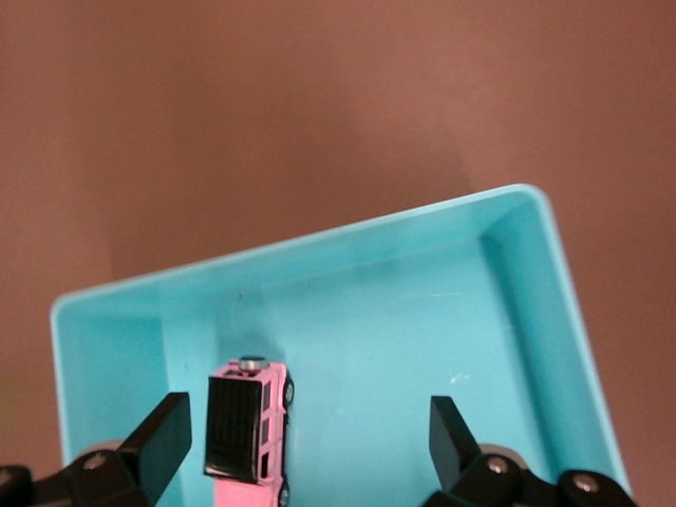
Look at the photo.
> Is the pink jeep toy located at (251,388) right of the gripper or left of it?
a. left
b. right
a. left
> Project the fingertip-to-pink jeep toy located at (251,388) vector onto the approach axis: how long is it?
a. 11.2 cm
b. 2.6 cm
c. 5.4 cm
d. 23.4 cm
a. 11.2 cm
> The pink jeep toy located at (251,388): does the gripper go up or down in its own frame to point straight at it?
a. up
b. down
b. down
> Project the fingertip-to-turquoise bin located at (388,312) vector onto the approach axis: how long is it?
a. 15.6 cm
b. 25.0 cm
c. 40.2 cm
a. 15.6 cm
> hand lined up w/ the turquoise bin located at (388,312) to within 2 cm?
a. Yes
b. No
b. No
